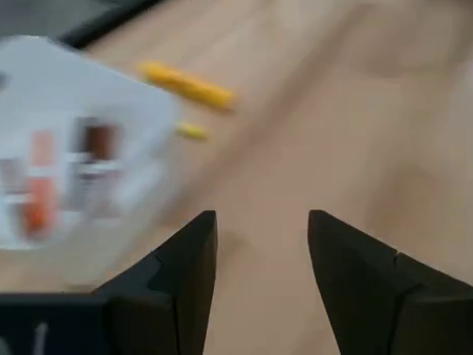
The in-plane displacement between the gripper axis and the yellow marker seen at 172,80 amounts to three inches to the left and one inch up.
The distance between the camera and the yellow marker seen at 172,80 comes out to fourteen inches.
